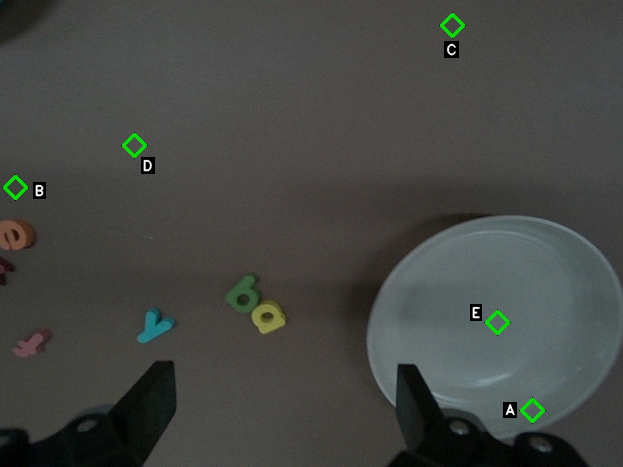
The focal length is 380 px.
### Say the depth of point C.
Close to 26.1 centimeters.

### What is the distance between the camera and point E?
Approximately 31.4 centimeters.

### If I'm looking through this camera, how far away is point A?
Point A sits about 32.5 centimeters away.

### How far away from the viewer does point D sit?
29.1 centimeters from the camera.

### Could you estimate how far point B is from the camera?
It's 30.3 centimeters away.

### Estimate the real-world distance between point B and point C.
~35.8 centimeters

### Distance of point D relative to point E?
About 32.7 centimeters, straight-line.

